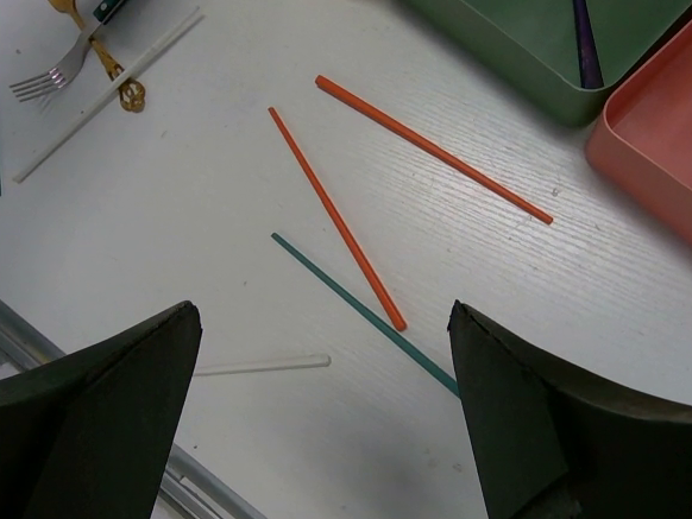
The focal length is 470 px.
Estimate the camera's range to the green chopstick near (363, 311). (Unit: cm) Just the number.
31.2
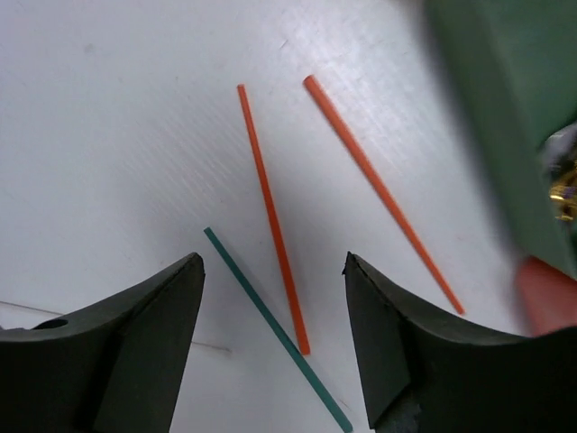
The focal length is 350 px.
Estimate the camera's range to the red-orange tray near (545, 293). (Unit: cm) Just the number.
20.3
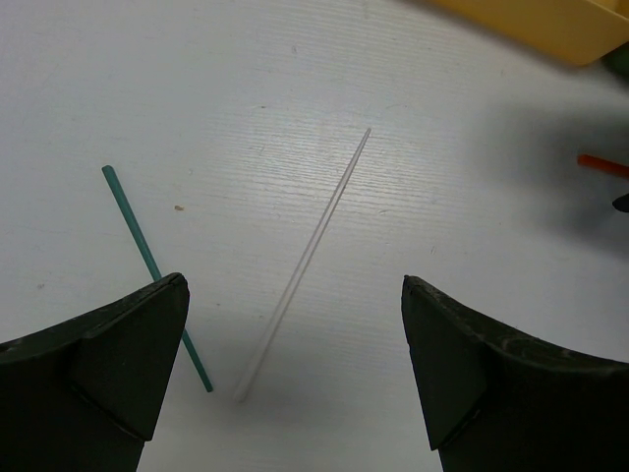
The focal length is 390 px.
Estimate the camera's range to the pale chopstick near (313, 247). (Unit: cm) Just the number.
29.8
